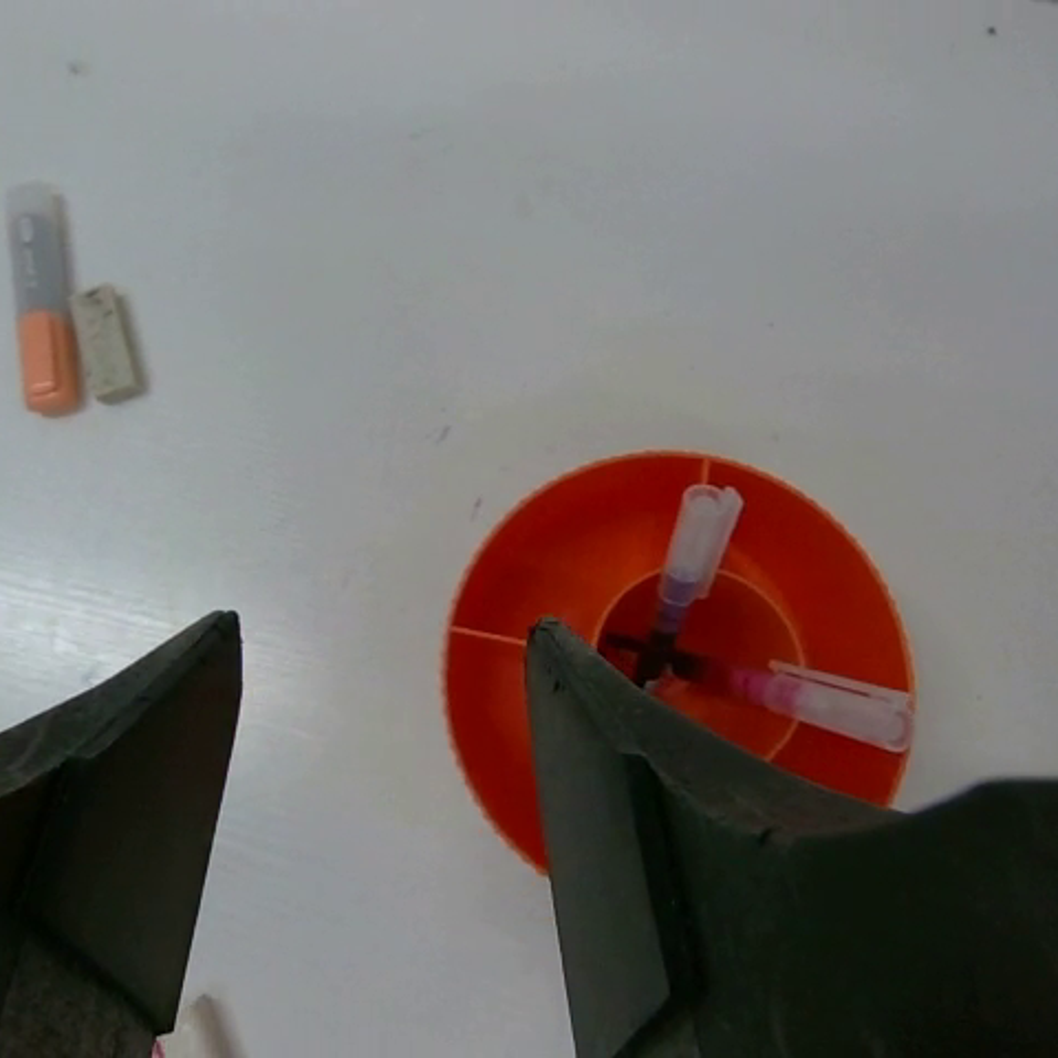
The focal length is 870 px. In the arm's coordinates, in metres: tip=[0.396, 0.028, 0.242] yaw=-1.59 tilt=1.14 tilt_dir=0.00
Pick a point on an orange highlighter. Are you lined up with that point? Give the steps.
Orange highlighter: at (34, 208)
Where the gripper would land if it went straight down: (427, 709)
Error right in the picture ≈ -0.194 m
Error up in the picture ≈ 0.238 m
Picture right, in the arm's axes = (cos(yaw), sin(yaw)) = (cos(-1.59), sin(-1.59)) = (-0.019, -1.000)
Picture up, in the arm's axes = (-sin(yaw), cos(yaw)) = (1.000, -0.019)
Move = error right × picture right + error up × picture up = -0.194 × (-0.019, -1.000) + 0.238 × (1.000, -0.019) = (0.242, 0.189) m
New position = tip + move = (0.396, 0.028) + (0.242, 0.189) = (0.638, 0.217) m
Length of the move = √(0.242² + 0.189²) = 0.307 m
Lined up (within 0.02 m)? 0.307 ≥ 0.02, so no
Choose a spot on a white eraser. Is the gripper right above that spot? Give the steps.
White eraser: at (109, 358)
Where the gripper would land if it went straight down: (427, 709)
Error right in the picture ≈ -0.147 m
Error up in the picture ≈ 0.156 m
Picture right, in the arm's axes = (cos(yaw), sin(yaw)) = (cos(-1.59), sin(-1.59)) = (-0.019, -1.000)
Picture up, in the arm's axes = (-sin(yaw), cos(yaw)) = (1.000, -0.019)
Move = error right × picture right + error up × picture up = -0.147 × (-0.019, -1.000) + 0.156 × (1.000, -0.019) = (0.159, 0.144) m
New position = tip + move = (0.396, 0.028) + (0.159, 0.144) = (0.555, 0.172) m
Length of the move = √(0.159² + 0.144²) = 0.215 m
Lined up (within 0.02 m)? 0.215 ≥ 0.02, so no
